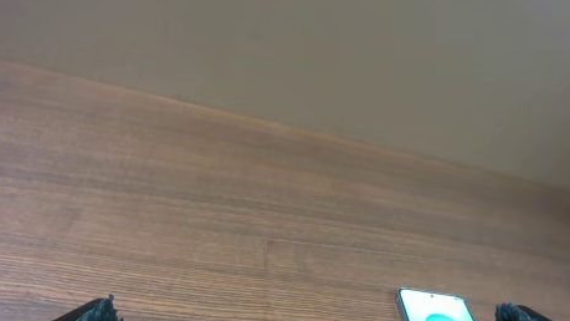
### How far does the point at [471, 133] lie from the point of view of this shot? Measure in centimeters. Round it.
Maybe 66 cm.

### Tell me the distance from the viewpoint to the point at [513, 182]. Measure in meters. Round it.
Looks like 0.69 m.

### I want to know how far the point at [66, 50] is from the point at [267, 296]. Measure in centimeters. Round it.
Roughly 45 cm in a straight line.

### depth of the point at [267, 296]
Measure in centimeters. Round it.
The depth is 32 cm.

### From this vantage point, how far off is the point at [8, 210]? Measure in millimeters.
Around 335 mm.

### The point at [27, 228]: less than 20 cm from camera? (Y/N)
N

